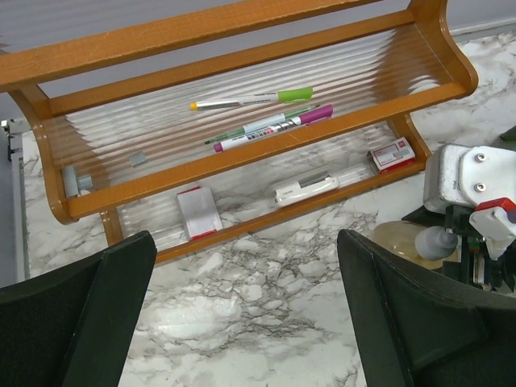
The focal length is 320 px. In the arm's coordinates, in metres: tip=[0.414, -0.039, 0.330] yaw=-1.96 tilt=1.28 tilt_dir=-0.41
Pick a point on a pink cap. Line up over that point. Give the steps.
Pink cap: at (325, 112)
Going straight down, the gripper lands at: (241, 299)
Error right in the picture ≈ 0.091 m
Error up in the picture ≈ 0.186 m
Picture right, in the arm's axes = (cos(yaw), sin(yaw)) = (cos(-1.96), sin(-1.96)) = (-0.379, -0.925)
Picture up, in the arm's axes = (-sin(yaw), cos(yaw)) = (0.925, -0.379)
Move = error right · picture right + error up · picture up = 0.091 · (-0.379, -0.925) + 0.186 · (0.925, -0.379) = (0.138, -0.155) m
Goal = tip + move = (0.414, -0.039) + (0.138, -0.155) = (0.552, -0.194) m
Distance to move = √(0.138² + (-0.155)²) = 0.208 m
Lined up to begin with (within 0.02 m)? 0.208 ≥ 0.02, so no
